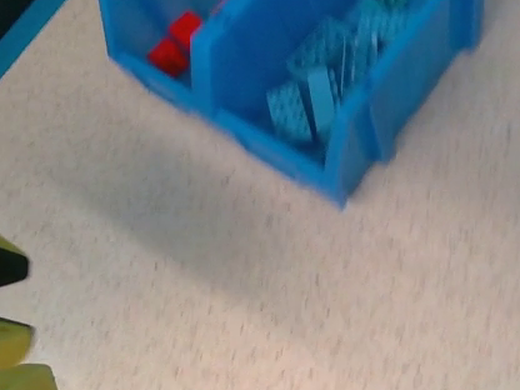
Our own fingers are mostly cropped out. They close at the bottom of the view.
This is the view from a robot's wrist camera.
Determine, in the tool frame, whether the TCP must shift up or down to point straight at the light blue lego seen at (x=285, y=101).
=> down
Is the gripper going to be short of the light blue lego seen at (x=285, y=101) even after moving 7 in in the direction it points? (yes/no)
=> yes
